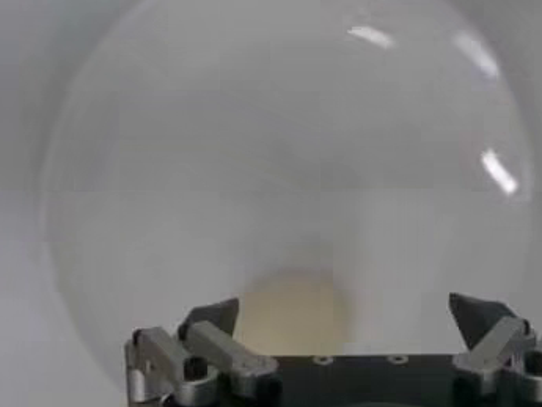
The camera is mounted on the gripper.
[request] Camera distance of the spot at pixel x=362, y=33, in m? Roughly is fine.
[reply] 0.33
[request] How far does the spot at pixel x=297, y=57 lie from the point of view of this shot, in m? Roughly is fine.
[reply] 0.32
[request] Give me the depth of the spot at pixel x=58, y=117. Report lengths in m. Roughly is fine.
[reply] 0.29
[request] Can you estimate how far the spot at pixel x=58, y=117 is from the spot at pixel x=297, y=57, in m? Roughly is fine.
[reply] 0.14
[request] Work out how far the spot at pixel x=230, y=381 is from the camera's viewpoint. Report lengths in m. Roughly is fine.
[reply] 0.16
